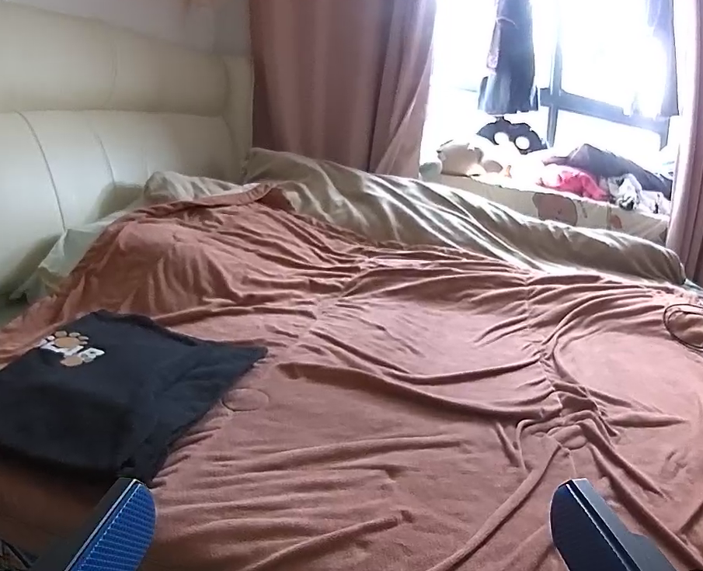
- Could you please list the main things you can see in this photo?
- I can see a bed with a headboard and a rumpled cover, a folded dark garment, curtains, a window with hanging clothes, soft toys and clothes on the sill, a thin dark loop at the right, and two blue gripper tips.
- Tell me whether the spot at pixel <305, 539> is closer to the camera than the folded black garment located at <97, 393>. Format: JSON
- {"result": true}
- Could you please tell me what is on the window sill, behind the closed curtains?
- The curtains are actually open, and what looks like soft toys and a pile of clothes can be seen on the sill.
- Figure out whether the brown bedspread located at <423, 385> or the cream headboard located at <35, 129> is nearer the camera. Format: JSON
- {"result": "brown bedspread"}
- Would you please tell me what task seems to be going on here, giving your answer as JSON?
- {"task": "folding or handling a garment on a bed", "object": "dark garment with a paw-like print", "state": "lying folded on the bed, not held by the gripper"}
